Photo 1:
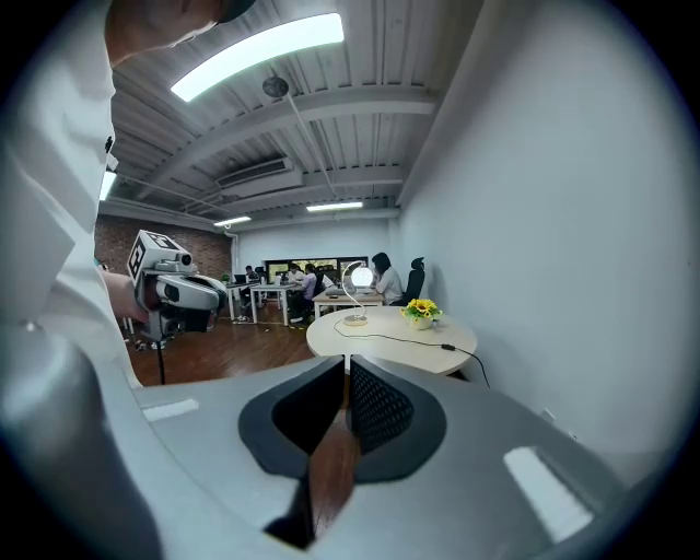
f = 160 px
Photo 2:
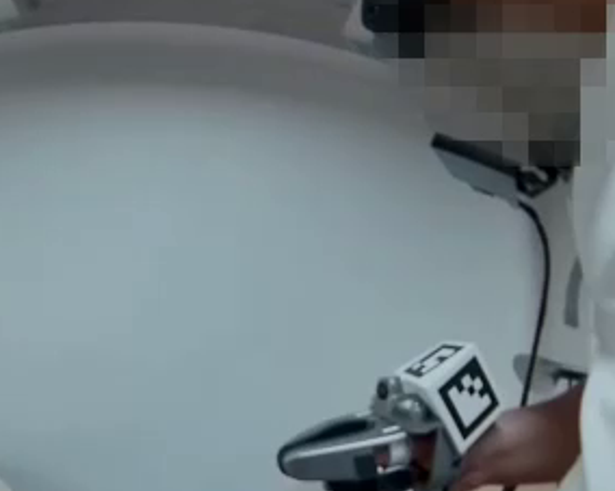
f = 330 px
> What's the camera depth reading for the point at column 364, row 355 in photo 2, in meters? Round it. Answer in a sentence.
Looking through the camera, the point at column 364, row 355 in photo 2 is about 1.4m away.
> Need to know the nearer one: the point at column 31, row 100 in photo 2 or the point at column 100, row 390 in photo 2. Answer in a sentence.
Of the point at column 31, row 100 in photo 2 and the point at column 100, row 390 in photo 2, the one in front from the camera's view is the point at column 100, row 390 in photo 2.
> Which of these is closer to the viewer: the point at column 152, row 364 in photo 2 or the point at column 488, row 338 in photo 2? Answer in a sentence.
Of the point at column 152, row 364 in photo 2 and the point at column 488, row 338 in photo 2, nearest the camera position is the point at column 152, row 364 in photo 2.
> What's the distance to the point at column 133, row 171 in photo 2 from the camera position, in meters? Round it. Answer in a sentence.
The camera depth at the point at column 133, row 171 in photo 2 is 1.2m.
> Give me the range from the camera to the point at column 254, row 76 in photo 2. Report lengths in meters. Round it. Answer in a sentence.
The point at column 254, row 76 in photo 2 has a depth from the camera of 1.6m.
